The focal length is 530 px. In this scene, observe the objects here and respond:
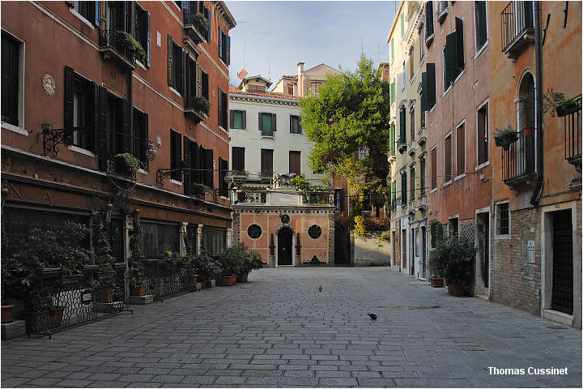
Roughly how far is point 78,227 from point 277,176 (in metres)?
28.0

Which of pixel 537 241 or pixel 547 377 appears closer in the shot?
pixel 547 377

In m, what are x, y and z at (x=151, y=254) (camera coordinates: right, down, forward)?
(-4.67, 1.98, 17.61)

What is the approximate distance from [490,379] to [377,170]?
36.0 m

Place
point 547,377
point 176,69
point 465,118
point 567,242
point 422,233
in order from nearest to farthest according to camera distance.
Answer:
point 547,377 < point 567,242 < point 465,118 < point 176,69 < point 422,233

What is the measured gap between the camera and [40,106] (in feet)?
36.0

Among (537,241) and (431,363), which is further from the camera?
(537,241)

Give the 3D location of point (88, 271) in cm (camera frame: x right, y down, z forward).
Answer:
(-384, 145, 1003)

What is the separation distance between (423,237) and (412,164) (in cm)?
437

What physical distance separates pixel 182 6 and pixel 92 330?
15.3 meters

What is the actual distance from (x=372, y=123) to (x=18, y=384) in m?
36.0

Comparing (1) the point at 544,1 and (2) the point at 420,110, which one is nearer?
(1) the point at 544,1

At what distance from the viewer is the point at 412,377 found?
6.02 m

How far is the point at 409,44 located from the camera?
27469 mm

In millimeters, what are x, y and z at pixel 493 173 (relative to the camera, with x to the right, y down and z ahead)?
(5228, -555, 13719)

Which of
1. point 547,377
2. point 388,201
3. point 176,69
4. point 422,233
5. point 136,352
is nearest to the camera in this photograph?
point 547,377

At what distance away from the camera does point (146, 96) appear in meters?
17.1

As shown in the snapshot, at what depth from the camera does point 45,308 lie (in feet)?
28.9

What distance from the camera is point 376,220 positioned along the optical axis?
39.0m

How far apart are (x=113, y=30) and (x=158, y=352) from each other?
10.2 m

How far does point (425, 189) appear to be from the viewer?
23.2m

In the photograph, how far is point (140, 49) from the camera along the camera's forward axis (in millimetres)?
15352

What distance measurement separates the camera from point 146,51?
17047 mm
